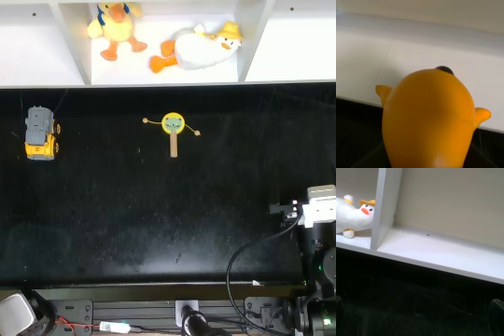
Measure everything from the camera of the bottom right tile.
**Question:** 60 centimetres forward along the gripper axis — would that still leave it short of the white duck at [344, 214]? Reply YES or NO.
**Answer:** NO

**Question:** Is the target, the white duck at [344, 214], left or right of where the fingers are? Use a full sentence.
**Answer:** The white duck at [344, 214] lies to the gripper's left.

